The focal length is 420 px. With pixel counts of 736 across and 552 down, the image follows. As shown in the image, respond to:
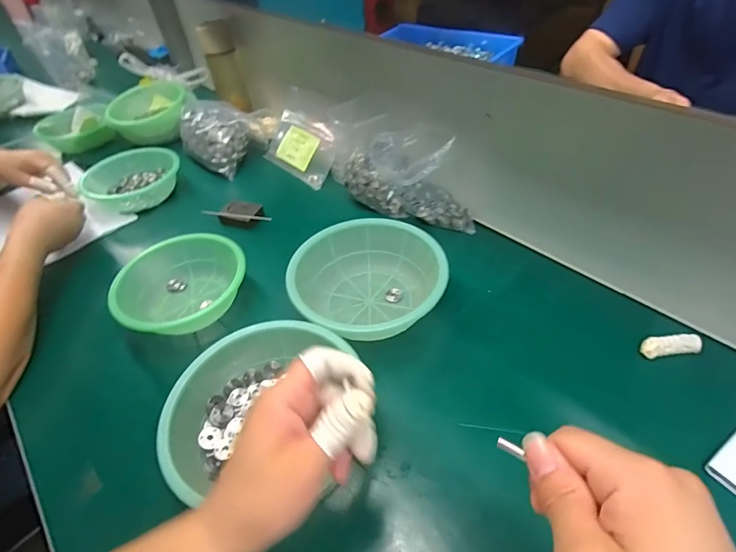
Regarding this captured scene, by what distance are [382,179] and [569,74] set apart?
59.6 centimetres

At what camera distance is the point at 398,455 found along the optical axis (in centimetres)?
40.0

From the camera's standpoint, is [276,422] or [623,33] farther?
[623,33]

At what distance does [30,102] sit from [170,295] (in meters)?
0.97

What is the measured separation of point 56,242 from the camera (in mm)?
602

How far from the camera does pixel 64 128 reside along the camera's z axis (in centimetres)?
90.4

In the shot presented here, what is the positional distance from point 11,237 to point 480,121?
2.386 feet

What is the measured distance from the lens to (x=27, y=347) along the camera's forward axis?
51.2 cm

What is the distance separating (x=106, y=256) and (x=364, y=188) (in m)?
0.44

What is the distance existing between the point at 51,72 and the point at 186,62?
1.364ft

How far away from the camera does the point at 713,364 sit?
1.398 ft

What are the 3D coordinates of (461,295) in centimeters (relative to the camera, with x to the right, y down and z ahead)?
(12.0, 2.5, 53.2)

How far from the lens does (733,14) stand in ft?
2.67

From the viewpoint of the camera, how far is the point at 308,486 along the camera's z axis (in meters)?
0.25

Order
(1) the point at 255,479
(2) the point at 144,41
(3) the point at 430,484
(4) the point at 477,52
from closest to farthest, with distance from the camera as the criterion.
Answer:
(1) the point at 255,479 → (3) the point at 430,484 → (4) the point at 477,52 → (2) the point at 144,41

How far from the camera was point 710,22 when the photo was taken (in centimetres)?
84.2

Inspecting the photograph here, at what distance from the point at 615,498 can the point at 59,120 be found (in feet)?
3.77

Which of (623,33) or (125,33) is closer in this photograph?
(623,33)

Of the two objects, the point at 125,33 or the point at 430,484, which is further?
the point at 125,33

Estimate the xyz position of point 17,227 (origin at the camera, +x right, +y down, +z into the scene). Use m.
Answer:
(-0.485, -0.067, 0.574)

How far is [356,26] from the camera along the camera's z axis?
1.11 m

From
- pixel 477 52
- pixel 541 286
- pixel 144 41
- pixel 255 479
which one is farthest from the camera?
pixel 144 41

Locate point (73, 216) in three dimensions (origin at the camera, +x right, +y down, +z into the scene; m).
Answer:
(-0.441, -0.089, 0.622)
